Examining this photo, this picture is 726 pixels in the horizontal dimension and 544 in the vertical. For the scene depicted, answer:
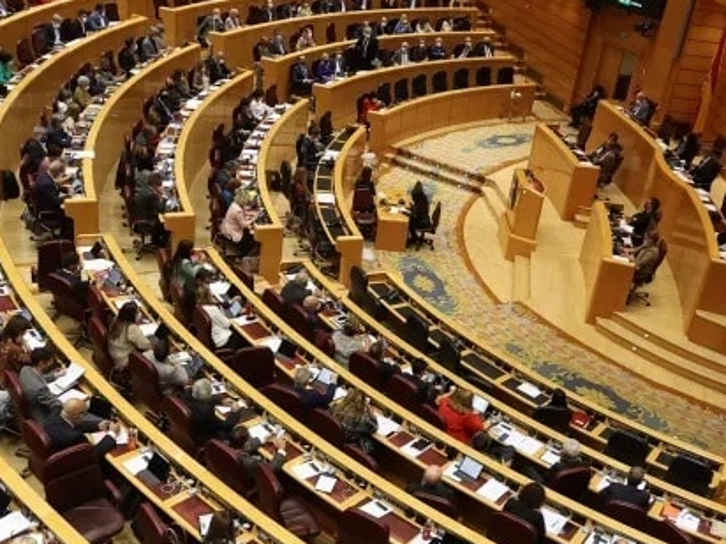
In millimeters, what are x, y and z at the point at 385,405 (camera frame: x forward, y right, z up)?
(7967, 187, -1158)

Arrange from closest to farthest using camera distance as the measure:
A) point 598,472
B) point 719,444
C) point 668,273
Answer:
point 598,472, point 719,444, point 668,273

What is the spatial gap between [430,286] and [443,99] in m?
6.64

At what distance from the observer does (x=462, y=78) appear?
1952 centimetres

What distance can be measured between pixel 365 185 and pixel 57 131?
4520 millimetres

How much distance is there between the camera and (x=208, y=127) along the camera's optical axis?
568 inches

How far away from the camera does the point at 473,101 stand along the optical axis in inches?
758

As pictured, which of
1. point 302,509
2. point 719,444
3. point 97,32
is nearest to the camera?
point 302,509

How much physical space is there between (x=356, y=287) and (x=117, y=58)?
694 centimetres

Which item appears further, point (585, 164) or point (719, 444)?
point (585, 164)

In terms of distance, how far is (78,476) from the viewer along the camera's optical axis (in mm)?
6105

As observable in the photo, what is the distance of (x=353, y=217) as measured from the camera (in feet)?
44.6

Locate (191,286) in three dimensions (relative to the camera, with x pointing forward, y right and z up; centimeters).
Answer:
(907, -166, -15)

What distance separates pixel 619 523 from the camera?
6851mm

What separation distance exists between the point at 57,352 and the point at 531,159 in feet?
35.3

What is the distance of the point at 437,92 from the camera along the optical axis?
1896cm

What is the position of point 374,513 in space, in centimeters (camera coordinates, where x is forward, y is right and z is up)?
(643, 8, -170)

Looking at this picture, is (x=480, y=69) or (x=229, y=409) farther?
(x=480, y=69)

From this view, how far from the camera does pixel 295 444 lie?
705cm

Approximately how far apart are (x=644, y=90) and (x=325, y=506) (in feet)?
43.6

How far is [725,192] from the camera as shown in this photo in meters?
14.7

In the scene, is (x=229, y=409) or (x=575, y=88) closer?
(x=229, y=409)

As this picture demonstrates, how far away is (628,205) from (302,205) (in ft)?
17.3
